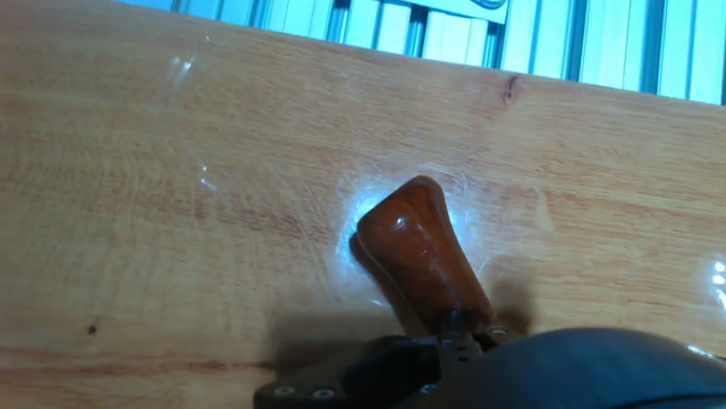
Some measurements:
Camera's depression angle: 81°
